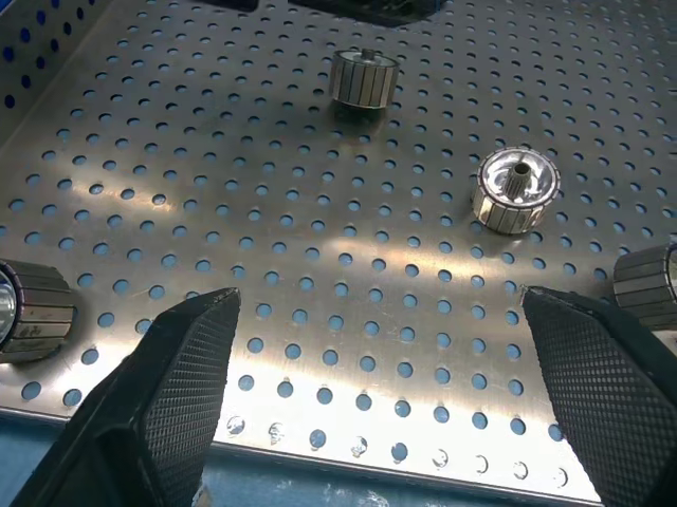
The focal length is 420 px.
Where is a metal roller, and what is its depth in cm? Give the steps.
Position in the image: (518, 180)
Edge pixels: (487, 227), (537, 152)
Size in pixels = sqrt((537 - 487)**2 + (227 - 152)**2) = 90 px
True size ~ 4.6 cm
Depth = focal length * true size / size in pixels = 420 * 4.6 / 90 = 21.5 cm
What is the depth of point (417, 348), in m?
0.18
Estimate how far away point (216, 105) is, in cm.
24.8
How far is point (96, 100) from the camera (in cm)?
23.9
